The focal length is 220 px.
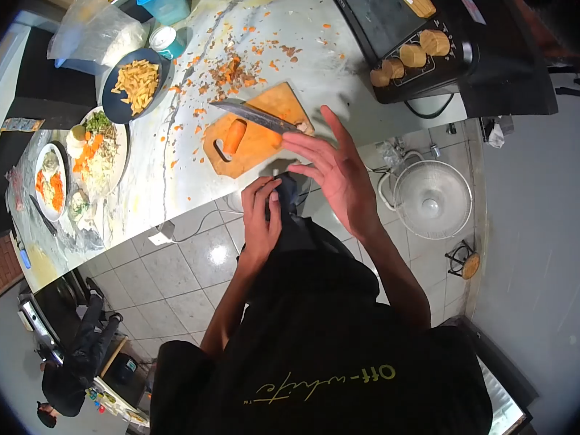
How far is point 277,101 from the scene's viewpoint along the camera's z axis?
0.436 meters

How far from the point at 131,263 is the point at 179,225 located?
0.684 m

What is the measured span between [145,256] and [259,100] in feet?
5.338

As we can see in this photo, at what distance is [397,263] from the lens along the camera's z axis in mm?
290

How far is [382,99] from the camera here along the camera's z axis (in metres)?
0.438

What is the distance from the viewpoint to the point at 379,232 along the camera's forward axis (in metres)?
0.265

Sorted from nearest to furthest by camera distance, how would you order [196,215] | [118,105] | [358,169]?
[358,169]
[118,105]
[196,215]

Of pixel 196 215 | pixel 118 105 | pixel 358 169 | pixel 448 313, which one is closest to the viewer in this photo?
pixel 358 169

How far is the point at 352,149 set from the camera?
0.242 meters

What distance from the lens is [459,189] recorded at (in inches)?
39.23

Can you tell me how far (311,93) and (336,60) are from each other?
114 millimetres

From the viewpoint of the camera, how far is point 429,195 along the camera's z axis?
1.119 meters

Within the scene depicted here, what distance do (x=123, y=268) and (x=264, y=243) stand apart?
1820mm

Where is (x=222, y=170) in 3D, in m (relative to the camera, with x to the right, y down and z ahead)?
(-0.149, -0.102, 0.467)

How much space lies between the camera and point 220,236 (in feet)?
4.938

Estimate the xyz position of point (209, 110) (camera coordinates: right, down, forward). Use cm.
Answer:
(-18.3, -24.3, 44.2)

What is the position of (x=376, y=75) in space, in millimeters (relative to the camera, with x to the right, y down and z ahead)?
(177, -294, 368)

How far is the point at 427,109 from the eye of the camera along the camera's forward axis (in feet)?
1.524

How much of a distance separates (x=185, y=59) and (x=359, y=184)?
0.508 metres

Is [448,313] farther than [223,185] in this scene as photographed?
Yes

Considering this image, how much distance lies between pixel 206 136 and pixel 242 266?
0.956 feet

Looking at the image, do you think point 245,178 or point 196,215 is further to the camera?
point 196,215

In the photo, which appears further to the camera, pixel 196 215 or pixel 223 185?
pixel 196 215
